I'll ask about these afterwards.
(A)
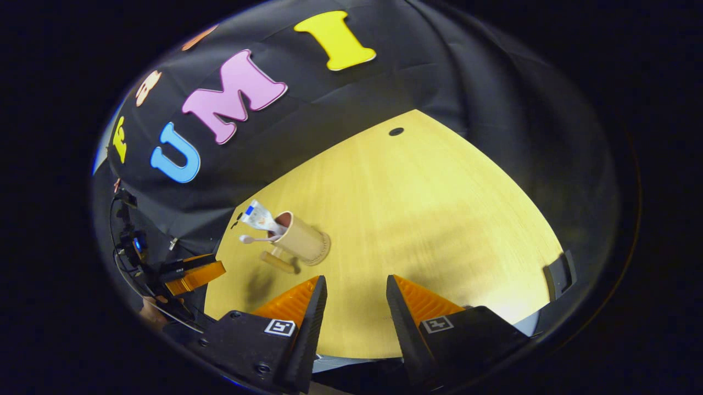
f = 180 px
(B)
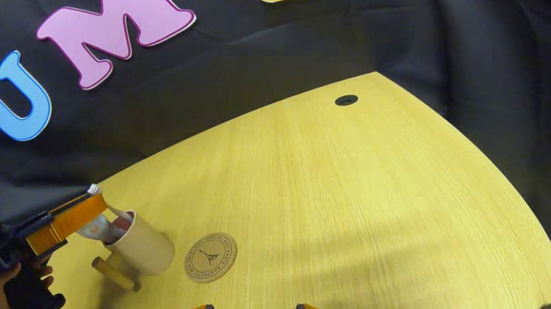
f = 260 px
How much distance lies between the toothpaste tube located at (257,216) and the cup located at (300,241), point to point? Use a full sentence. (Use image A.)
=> From the toothpaste tube located at (257,216) to the cup located at (300,241) it is 102 millimetres.
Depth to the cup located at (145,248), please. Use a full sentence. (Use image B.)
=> The cup located at (145,248) appears at a camera distance of 329 millimetres.
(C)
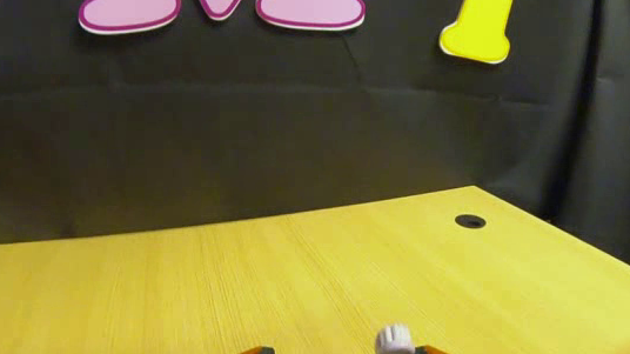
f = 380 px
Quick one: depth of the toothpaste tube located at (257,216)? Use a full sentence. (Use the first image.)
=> The estimated depth of the toothpaste tube located at (257,216) from the camera is 299 millimetres.
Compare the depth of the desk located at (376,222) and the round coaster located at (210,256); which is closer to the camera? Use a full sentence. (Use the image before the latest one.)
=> Looking at the desk located at (376,222) and the round coaster located at (210,256), the camera sits closer to the desk.
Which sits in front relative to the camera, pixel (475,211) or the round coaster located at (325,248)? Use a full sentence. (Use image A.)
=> When pixel (475,211) and the round coaster located at (325,248) are compared by distance to the camera, the closer is pixel (475,211).
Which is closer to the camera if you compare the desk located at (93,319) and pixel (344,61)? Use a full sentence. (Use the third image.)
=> In the depth comparison of the desk located at (93,319) and pixel (344,61), the closer one is the desk located at (93,319).
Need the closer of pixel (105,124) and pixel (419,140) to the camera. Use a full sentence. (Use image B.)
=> Of pixel (105,124) and pixel (419,140), the camera is closer to pixel (419,140).
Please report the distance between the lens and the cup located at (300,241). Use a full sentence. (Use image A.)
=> Measured from the camera, the cup located at (300,241) is 326 millimetres away.
